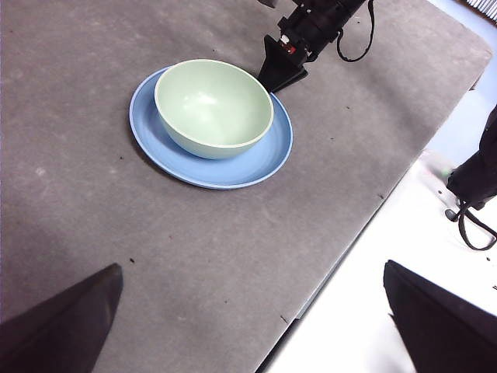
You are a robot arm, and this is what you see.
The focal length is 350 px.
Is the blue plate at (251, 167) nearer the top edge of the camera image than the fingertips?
Yes.
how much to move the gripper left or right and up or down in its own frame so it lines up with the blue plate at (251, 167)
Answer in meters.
Left by 0.005 meters, down by 0.057 meters.
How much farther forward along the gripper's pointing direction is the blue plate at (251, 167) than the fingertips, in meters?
Around 0.306 meters.
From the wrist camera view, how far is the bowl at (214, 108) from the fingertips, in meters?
Around 0.377 meters.
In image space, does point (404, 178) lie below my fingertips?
No.
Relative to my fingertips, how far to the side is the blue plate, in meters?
Left by 0.005 meters.
